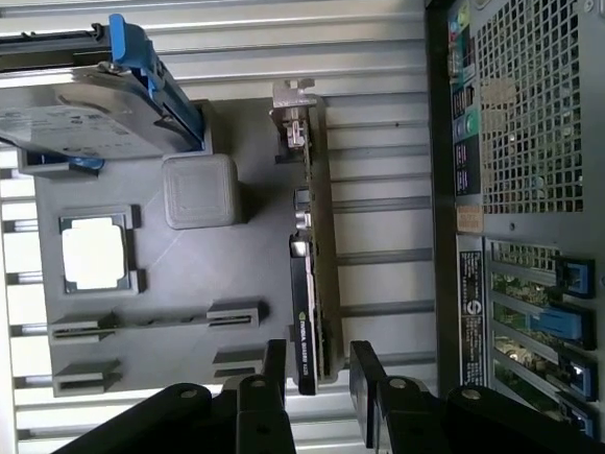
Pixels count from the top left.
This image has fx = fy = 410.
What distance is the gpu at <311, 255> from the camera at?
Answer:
Approximately 9.0 inches
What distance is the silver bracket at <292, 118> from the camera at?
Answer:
Approximately 8.5 inches
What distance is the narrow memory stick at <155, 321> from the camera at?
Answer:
Approximately 11.8 inches
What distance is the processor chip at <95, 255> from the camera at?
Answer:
Approximately 11.1 inches
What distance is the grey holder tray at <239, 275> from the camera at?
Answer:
Approximately 11.8 inches
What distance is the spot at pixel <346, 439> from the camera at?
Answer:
Approximately 12.3 inches
